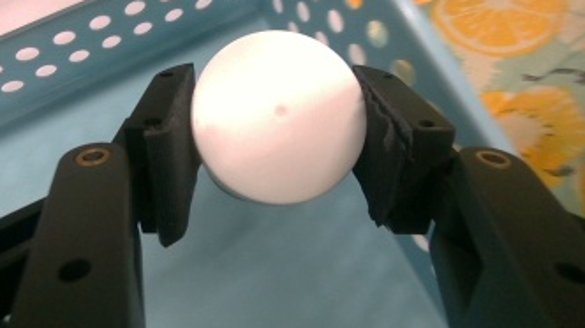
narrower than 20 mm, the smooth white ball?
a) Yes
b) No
b

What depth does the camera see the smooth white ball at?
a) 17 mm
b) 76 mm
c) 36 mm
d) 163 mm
b

